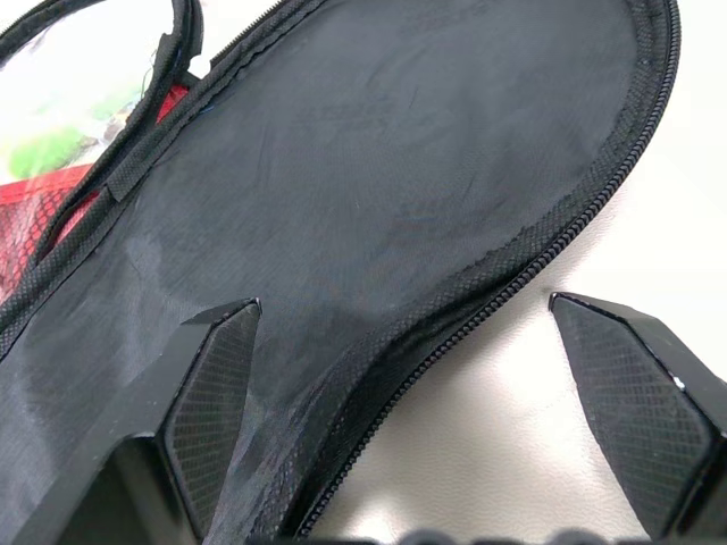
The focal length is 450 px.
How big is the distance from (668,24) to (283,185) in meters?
0.114

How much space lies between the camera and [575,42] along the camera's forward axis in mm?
127

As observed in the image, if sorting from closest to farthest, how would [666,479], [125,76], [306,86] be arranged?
[666,479], [306,86], [125,76]

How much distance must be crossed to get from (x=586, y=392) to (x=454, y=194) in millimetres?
56

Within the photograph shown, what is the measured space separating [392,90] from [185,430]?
0.121 meters

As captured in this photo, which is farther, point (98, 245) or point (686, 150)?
point (98, 245)

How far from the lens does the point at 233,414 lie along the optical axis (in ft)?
0.274

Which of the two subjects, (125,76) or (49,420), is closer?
(49,420)

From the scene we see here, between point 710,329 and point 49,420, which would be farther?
point 49,420

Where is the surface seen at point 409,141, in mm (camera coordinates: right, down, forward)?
(15, -39, 131)

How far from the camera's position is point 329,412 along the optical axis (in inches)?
3.82

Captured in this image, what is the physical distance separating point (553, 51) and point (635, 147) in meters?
0.043

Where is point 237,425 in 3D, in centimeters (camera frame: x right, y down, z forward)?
(-2.3, 2.9, 8.6)

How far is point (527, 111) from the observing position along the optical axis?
12.2cm

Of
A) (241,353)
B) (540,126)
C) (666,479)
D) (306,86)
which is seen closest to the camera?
(666,479)

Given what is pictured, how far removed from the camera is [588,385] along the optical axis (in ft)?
0.280

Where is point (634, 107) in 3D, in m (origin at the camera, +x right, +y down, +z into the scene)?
(0.069, -0.041, 0.110)

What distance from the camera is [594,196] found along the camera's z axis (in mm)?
103

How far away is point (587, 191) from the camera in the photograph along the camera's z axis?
10.5 centimetres

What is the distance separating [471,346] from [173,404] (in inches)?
2.65

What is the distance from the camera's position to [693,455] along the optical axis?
0.061 meters

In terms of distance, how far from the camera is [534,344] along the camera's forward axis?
10.1 cm

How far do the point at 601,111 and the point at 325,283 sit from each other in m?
0.083
